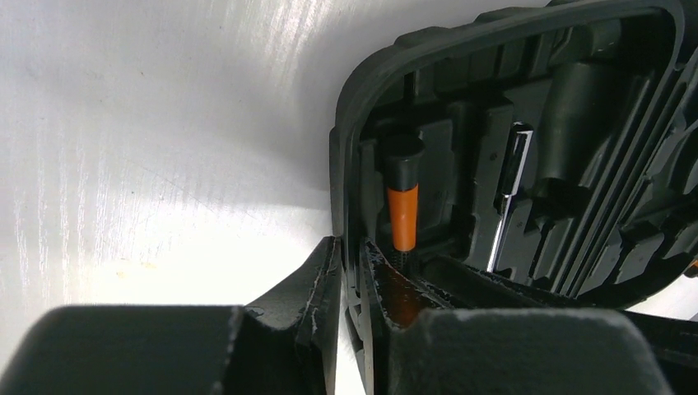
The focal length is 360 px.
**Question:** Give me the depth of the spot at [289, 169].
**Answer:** 5.8 in

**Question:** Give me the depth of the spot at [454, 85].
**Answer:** 5.5 in

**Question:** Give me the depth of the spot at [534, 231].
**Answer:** 8.0 in

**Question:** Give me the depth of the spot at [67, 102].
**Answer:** 4.1 in

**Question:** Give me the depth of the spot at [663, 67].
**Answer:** 5.7 in

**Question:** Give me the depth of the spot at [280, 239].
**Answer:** 6.5 in

